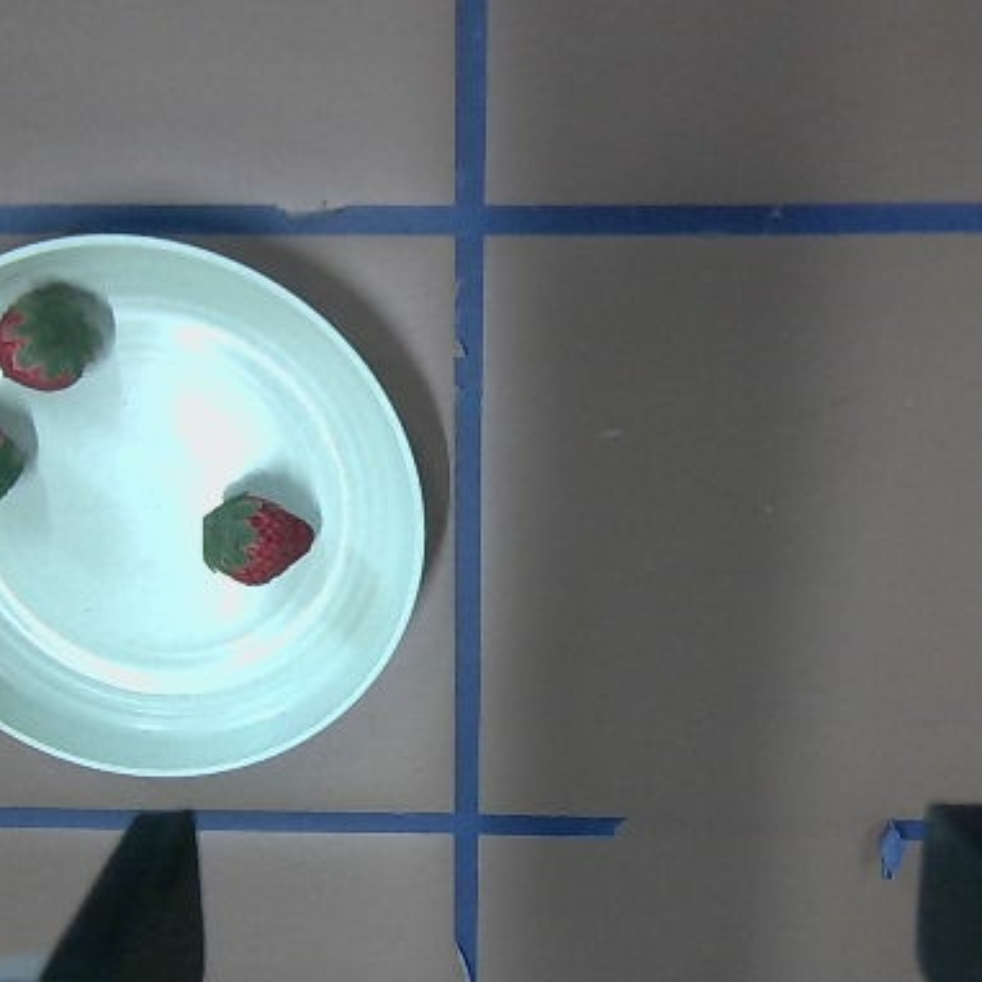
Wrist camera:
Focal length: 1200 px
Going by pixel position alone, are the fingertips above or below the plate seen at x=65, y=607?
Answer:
In the image, the fingertips are below the plate seen at x=65, y=607.
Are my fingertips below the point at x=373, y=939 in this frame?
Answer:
No.
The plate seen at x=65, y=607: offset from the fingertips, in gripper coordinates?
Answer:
You'd move 16.7 cm to the left, 4.3 cm down and 27.9 cm forward.
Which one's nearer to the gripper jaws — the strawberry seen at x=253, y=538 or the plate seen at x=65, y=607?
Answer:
The strawberry is the closer one.
